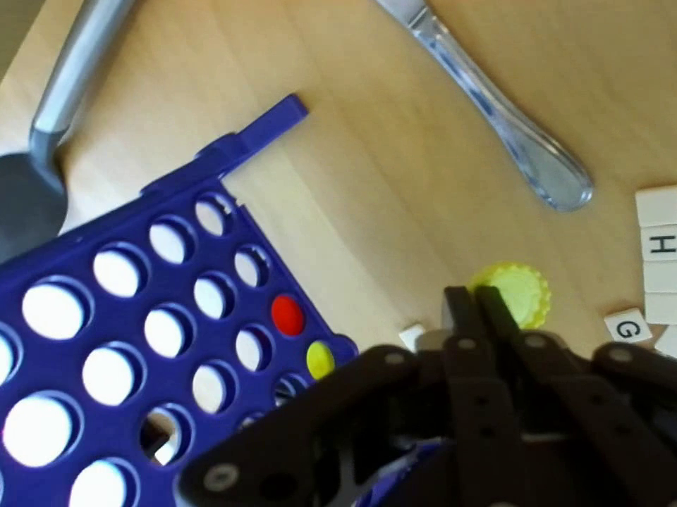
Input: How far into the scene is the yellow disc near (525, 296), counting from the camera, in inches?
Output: Somewhere near 6.2 inches.
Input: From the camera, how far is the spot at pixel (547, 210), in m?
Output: I'd say 0.263 metres.
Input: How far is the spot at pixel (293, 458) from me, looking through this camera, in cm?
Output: I'd estimate 9.0 centimetres.
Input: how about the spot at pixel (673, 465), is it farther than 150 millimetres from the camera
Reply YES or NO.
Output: NO.
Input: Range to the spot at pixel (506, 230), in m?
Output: About 0.280 metres from the camera.
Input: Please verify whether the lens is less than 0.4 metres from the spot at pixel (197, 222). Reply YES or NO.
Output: YES.
